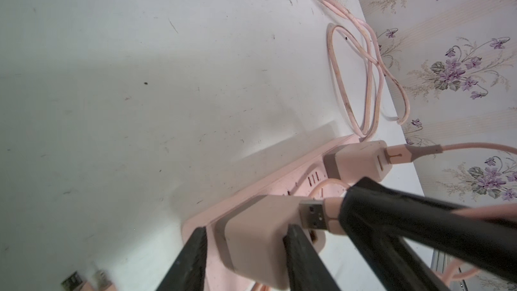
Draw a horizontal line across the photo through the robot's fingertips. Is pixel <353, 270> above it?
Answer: no
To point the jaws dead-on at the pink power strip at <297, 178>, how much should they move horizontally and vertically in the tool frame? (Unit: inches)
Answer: right: 1.6 inches, then down: 1.4 inches
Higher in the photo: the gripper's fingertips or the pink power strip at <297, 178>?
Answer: the pink power strip at <297, 178>
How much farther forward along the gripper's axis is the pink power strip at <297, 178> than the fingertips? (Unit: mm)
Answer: 73 millimetres
